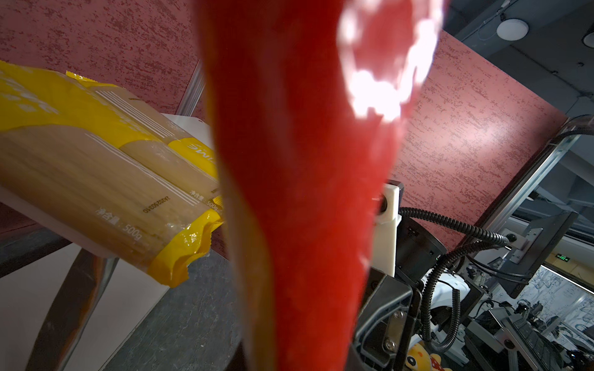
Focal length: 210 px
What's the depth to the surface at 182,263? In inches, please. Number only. 5.9
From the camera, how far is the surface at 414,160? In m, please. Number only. 0.678
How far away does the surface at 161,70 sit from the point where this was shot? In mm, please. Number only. 559
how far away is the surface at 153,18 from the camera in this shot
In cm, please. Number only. 46.1
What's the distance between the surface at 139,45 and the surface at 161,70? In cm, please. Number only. 9.2
